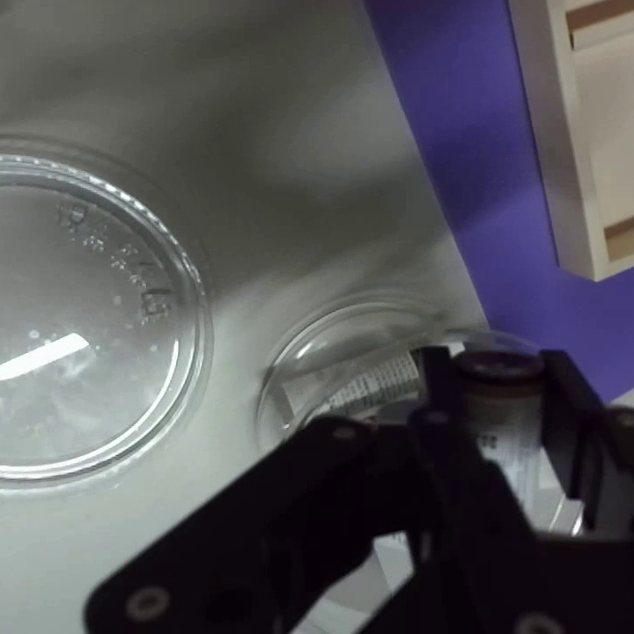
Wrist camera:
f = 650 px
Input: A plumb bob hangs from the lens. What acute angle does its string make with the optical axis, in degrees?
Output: Approx. 21 degrees
